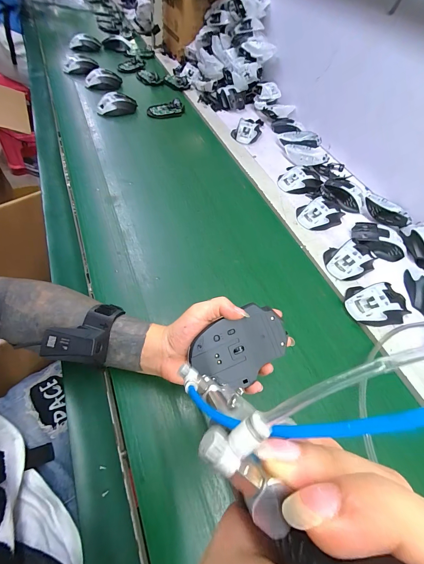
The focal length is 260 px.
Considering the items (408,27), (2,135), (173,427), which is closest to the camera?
(173,427)

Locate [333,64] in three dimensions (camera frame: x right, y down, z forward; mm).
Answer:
(356, -642, 732)

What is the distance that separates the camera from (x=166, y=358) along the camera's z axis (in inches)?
11.56

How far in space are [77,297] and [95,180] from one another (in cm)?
33.3

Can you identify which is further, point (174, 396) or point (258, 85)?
point (258, 85)

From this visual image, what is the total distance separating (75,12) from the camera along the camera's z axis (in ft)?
3.617

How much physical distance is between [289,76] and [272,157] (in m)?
0.457

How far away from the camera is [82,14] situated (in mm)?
1103

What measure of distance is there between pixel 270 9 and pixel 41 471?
130.0 centimetres

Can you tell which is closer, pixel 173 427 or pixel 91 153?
pixel 173 427

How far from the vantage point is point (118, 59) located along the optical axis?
0.910m

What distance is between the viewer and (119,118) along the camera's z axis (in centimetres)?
69.0

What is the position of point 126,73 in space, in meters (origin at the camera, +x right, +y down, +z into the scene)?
(-0.309, -0.748, 0.849)

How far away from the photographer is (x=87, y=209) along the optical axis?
50.8 cm

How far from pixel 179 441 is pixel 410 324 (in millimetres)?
425

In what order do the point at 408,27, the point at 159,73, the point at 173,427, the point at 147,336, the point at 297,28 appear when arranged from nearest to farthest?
1. the point at 147,336
2. the point at 173,427
3. the point at 408,27
4. the point at 297,28
5. the point at 159,73

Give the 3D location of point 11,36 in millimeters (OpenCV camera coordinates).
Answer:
(-888, -1088, 1011)

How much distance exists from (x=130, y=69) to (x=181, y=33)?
299mm

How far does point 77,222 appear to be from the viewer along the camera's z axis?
49.5 cm

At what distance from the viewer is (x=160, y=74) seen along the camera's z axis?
2.865ft

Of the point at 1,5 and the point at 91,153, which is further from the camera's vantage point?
the point at 1,5

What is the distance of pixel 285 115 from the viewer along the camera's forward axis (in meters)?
0.785
